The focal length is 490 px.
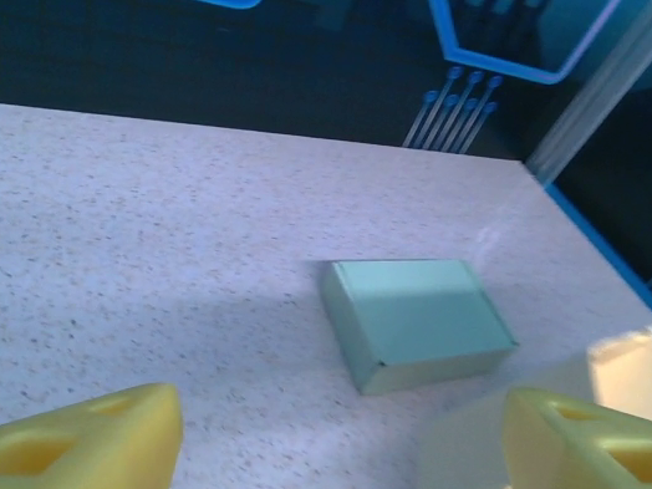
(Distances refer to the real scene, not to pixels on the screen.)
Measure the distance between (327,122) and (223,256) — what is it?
0.894ft

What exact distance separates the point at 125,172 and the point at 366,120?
320 millimetres

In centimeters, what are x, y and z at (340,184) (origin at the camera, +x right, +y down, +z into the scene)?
(1.7, -7.2, 58.2)

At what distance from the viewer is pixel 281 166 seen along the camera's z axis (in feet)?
1.864

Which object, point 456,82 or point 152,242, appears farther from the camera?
point 456,82

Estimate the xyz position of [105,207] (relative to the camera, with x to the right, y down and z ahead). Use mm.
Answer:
(-196, -33, 432)

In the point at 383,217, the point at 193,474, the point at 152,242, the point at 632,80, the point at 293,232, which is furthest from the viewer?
the point at 632,80

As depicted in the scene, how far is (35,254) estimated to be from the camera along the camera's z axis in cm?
37.5

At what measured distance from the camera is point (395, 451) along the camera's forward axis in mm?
363

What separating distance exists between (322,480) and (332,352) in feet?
0.341

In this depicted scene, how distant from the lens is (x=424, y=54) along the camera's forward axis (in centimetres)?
59.9

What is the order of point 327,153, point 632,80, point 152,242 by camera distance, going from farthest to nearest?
point 632,80 → point 327,153 → point 152,242

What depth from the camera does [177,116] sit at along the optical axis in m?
0.553

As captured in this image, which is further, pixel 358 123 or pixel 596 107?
pixel 596 107

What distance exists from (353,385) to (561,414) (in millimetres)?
326

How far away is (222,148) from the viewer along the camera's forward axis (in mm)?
551

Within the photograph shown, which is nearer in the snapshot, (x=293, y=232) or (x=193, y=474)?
(x=193, y=474)

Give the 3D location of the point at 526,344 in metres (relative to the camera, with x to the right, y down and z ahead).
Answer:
(0.208, 0.103, 0.497)

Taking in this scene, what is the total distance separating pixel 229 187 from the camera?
508mm

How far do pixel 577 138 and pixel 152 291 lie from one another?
0.692m

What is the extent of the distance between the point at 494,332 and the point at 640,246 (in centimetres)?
41.4

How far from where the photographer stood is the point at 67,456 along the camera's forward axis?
0.066 m

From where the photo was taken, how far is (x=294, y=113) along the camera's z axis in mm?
601
